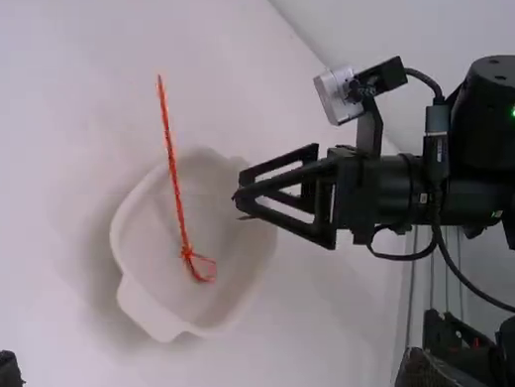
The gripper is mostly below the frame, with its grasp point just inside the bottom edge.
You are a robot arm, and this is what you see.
**Question:** can u tell if the bowl at (146,316) is left or right of gripper
**Answer:** left

**Question:** I need the approach-axis distance from the fingertips to the bowl at (146,316). Give it in cm. A rough figure will do.
**Answer:** ~16cm

